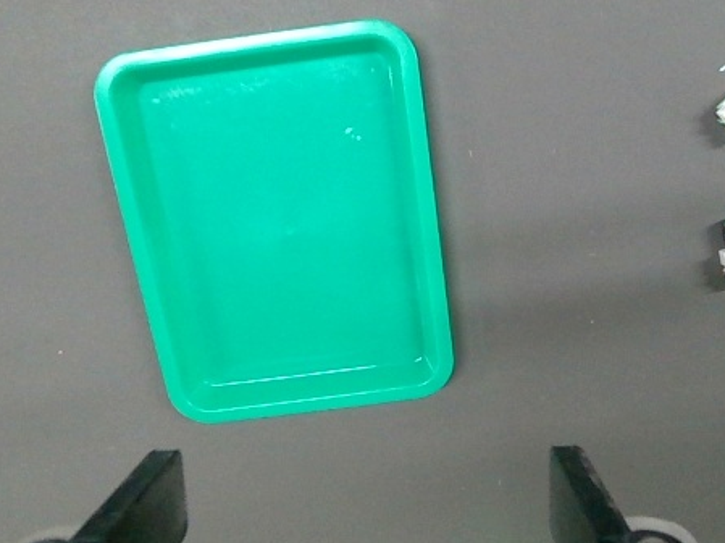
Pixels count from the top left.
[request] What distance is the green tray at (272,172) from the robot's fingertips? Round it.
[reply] 42 cm
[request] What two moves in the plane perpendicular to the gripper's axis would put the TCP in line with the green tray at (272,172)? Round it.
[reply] left 11 cm, then up 10 cm
